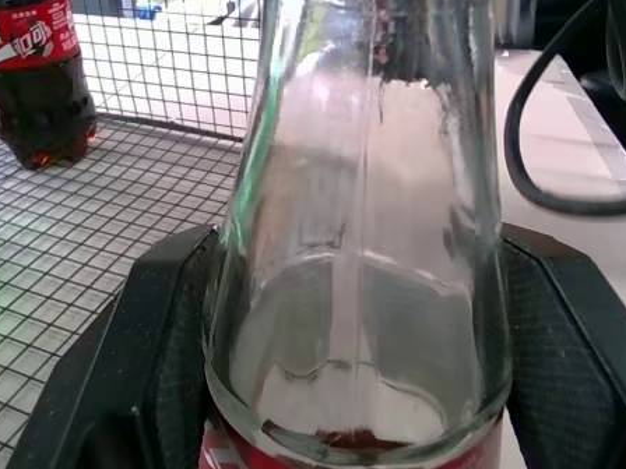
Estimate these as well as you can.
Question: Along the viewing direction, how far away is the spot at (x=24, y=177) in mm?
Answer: Maybe 322 millimetres.

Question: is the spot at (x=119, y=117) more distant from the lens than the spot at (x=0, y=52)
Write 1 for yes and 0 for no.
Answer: 1

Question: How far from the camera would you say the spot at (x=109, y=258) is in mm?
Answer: That's 265 millimetres.

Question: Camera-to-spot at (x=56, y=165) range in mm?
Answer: The spot at (x=56, y=165) sits about 333 millimetres away.

